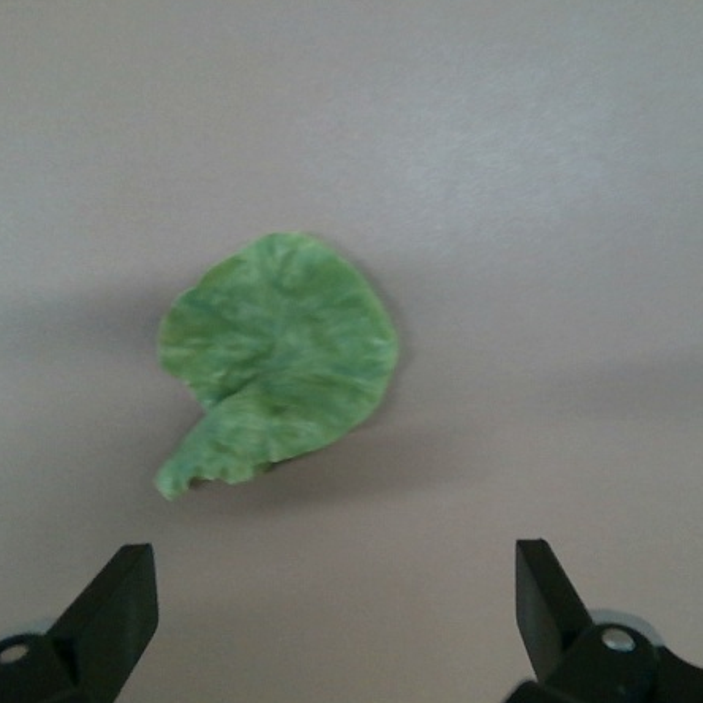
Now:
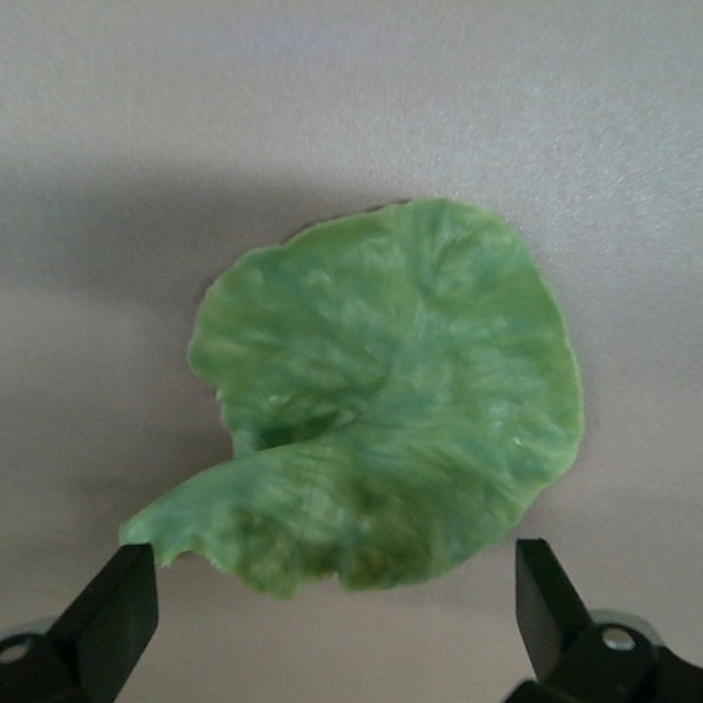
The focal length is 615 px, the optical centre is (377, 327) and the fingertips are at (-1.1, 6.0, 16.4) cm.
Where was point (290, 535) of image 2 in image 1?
[241, 444]
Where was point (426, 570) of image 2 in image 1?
[321, 440]
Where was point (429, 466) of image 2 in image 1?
[312, 384]
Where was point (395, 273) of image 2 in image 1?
[257, 282]
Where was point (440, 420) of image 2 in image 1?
[311, 357]
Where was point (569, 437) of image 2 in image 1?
[390, 345]
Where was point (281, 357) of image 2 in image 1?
[211, 349]
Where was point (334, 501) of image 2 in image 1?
[257, 415]
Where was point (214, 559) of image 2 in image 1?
[207, 475]
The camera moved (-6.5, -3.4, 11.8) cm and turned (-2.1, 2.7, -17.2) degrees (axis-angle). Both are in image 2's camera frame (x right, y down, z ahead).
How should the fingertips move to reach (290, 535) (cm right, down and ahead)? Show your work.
Same point in image 1: (241, 444)
Lens distortion: small
With the camera's turn undone = (241, 444) rotated by (2.1, -2.7, 17.2) degrees = (186, 372)
Parallax in y = 372 − 535 = -163 px
Pixels from centre = 372 − 327 = 45 px
Depth = (focal length × move down − pixels from centre × move ahead) / parallax = (615 × (-3.4) − 45 × 11.8) / (-163) = (-2091 − 531) / (-163) = -2622 / (-163) = 16.1 cm
Right of the camera = (x − centre x) × depth / focal length = (290 − 377) × 16.1 / 615 = -2.3 cm
Down from the camera = (y − centre y) × depth / focal length = (535 − 327) × 16.1 / 615 = 5.4 cm
Offset = (right, down, depth) − fingertips = (-2.3, 5.4, 16.1) − (-1.1, 6.0, 16.4) = (-1.2, -0.6, -0.3) cm
Would closing now pinch that exact spot? yes
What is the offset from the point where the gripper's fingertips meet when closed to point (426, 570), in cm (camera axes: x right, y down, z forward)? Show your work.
Same point in image 1: (321, 440)
Lens distortion: small
With the camera's turn undone = (321, 440) rotated by (2.1, -2.7, 17.2) degrees = (265, 392)
Parallax in y = 392 − 570 = -178 px
Pixels from centre = 392 − 327 = 65 px
Depth = (focal length × move down − pixels from centre × move ahead) / parallax = (615 × (-3.4) − 65 × 11.8) / (-178) = (-2091 − 767) / (-178) = -2858 / (-178) = 16.1 cm
Right of the camera = (x − centre x) × depth / focal length = (426 − 377) × 16.1 / 615 = 1.3 cm
Down from the camera = (y − centre y) × depth / focal length = (570 − 327) × 16.1 / 615 = 6.4 cm
Offset = (right, down, depth) − fingertips = (1.3, 6.4, 16.1) − (-1.1, 6.0, 16.4) = (2.4, 0.4, -0.3) cm
Would closing now pinch that exact spot? maybe
